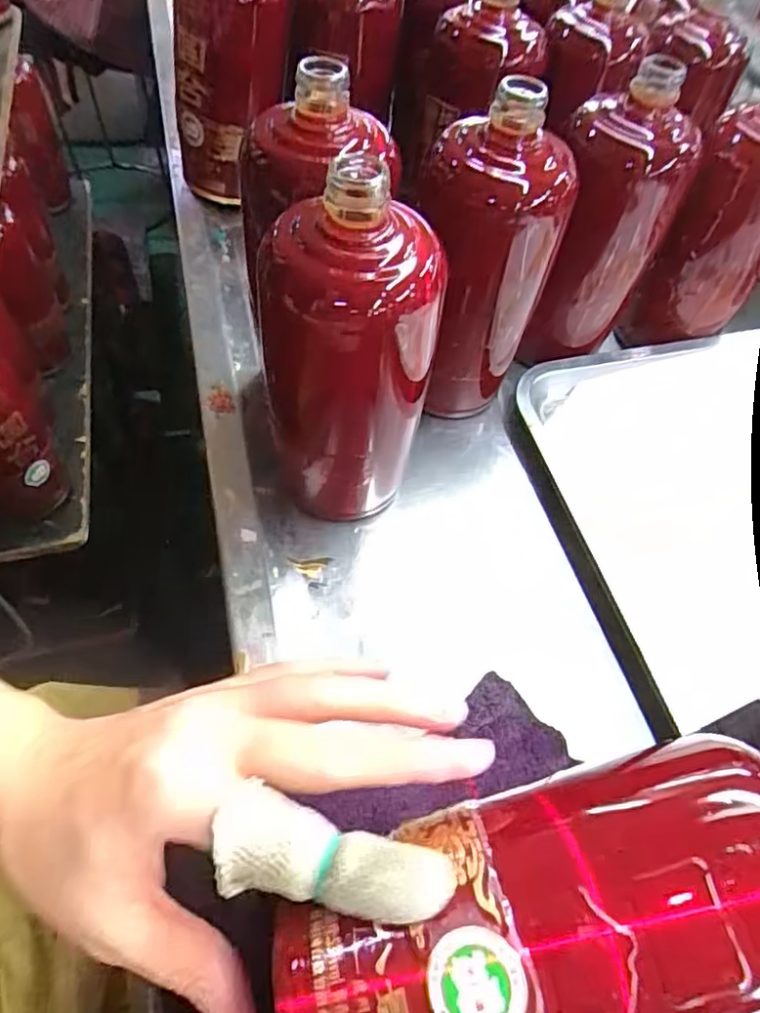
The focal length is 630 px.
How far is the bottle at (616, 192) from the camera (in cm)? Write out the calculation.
Endpoints: (654, 56), (586, 354)
True size ≈ 20.2 cm
Size in the image = √((654 − 586)² + (354 − 56)²) = 306 px
Depth = focal length × true size / size in the image = 630 × 20.2 / 306 = 41.6 cm
